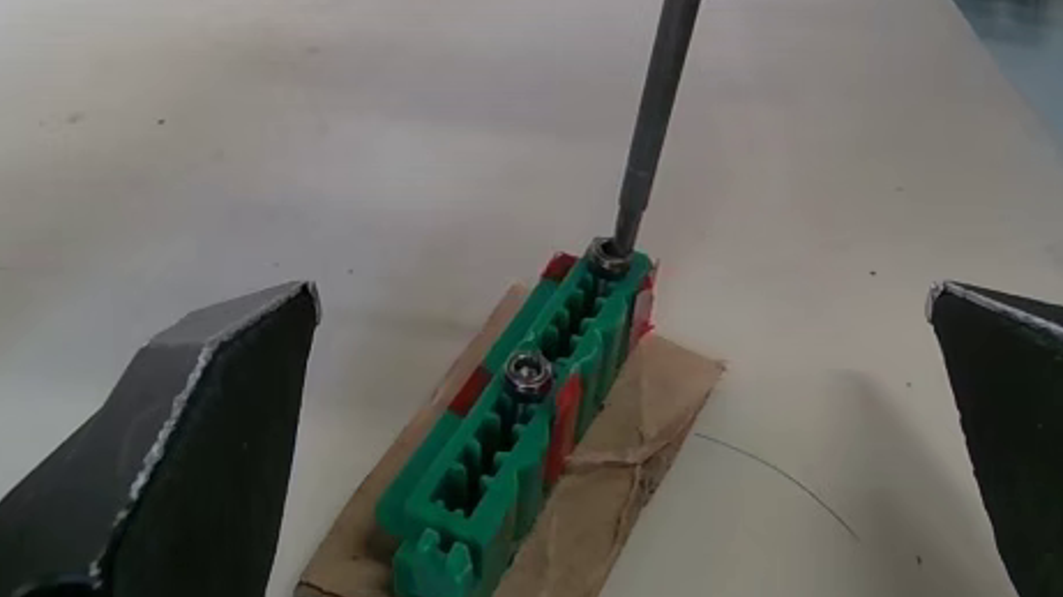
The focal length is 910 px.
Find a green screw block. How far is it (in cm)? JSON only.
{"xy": [466, 499], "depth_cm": 9.0}
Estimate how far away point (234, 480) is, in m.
0.076
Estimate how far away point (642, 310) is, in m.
0.115
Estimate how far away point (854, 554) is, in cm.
10.0
